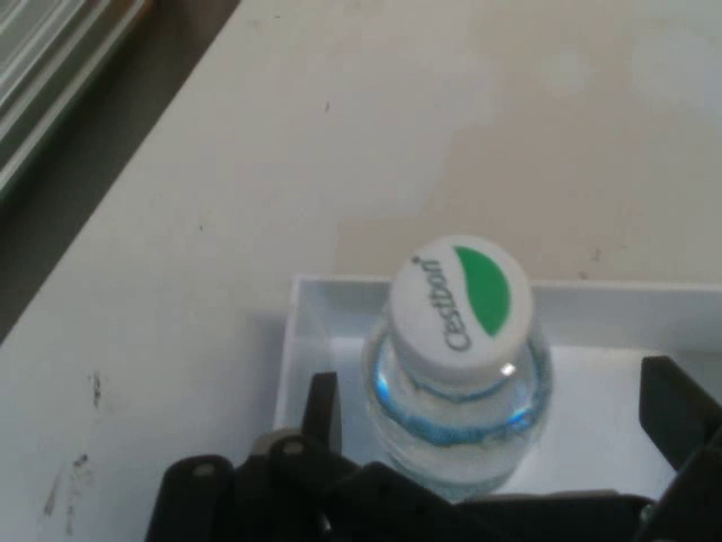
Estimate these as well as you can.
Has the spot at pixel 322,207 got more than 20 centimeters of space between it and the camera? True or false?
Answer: True
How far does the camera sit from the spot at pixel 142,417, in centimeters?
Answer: 33.5
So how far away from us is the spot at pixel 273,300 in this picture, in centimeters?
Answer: 35.4
